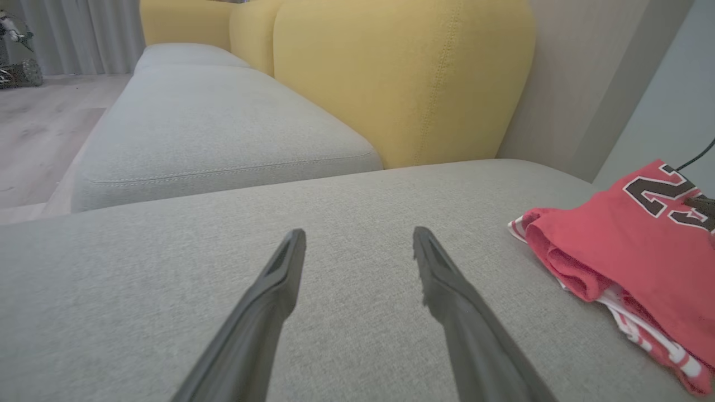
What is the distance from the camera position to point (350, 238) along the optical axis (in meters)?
0.254

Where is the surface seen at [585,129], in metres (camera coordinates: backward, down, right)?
(-0.574, -0.180, 0.494)

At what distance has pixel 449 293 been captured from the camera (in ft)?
0.248

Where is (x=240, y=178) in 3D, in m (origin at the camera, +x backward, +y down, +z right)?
(-0.463, -0.058, -0.200)

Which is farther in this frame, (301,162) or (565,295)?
(301,162)

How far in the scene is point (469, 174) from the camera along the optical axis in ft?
1.472

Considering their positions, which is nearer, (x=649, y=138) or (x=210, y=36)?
(x=649, y=138)

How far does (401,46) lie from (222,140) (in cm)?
41.0

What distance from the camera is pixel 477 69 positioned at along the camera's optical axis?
0.532 m

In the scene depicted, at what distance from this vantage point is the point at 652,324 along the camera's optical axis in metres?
0.191

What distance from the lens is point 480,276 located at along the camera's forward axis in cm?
22.9

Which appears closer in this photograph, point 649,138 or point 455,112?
point 455,112

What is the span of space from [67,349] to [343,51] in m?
0.820

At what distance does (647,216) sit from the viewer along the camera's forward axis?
9.88 inches

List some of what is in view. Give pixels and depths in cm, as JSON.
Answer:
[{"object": "yellow backrest cushion", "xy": [403, 72], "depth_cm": 57.4}, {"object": "garment", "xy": [631, 246], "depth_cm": 22.6}]

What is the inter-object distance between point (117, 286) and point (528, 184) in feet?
1.701

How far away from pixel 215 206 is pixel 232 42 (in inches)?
96.67

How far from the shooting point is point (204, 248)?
226 mm
